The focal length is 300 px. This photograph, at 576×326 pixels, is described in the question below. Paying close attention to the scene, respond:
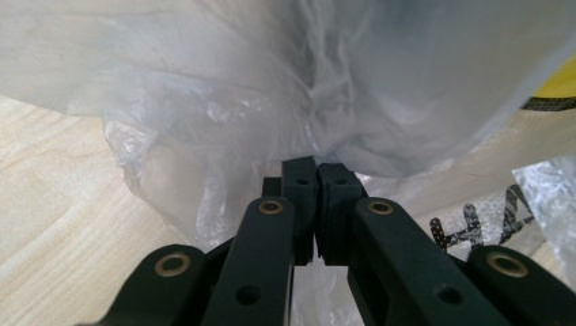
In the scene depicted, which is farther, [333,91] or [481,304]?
[333,91]

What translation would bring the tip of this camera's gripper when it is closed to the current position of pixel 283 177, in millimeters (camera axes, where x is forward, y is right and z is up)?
(-23, -11, -2)

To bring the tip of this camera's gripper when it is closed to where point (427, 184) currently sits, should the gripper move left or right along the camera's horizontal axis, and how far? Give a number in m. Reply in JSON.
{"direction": "right", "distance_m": 0.038}

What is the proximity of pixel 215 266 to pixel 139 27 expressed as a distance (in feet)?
0.291

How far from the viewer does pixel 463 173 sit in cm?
10.3

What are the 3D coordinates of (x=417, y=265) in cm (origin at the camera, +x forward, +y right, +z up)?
(5.5, 2.4, -1.9)

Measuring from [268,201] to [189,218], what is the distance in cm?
3.4

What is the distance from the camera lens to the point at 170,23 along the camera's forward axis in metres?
0.104

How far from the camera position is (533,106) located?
10.9cm

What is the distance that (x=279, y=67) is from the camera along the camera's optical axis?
107mm

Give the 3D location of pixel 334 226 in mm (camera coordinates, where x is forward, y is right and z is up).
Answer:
(82, 13, -17)

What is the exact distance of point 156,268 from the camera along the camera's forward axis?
5.8cm

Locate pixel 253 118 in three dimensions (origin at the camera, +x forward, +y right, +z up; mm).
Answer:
(103, -12, 16)

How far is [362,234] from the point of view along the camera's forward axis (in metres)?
0.070

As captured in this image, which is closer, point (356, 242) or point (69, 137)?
point (356, 242)

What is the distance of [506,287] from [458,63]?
8.7 cm

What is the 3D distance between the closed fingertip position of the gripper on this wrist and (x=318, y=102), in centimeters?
2.4

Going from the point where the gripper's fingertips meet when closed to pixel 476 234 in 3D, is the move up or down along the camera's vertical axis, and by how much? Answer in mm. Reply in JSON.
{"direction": "down", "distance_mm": 22}

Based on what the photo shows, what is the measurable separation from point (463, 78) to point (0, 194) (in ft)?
0.590

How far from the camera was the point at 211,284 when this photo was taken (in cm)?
6.3

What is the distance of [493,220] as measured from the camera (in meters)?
0.099

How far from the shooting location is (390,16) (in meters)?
0.114

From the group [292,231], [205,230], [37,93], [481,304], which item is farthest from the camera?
[37,93]

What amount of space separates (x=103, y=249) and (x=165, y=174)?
1.61 inches

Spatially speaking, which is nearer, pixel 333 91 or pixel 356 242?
pixel 356 242

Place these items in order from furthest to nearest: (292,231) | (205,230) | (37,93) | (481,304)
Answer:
(37,93) > (205,230) > (292,231) > (481,304)

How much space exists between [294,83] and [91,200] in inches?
3.49
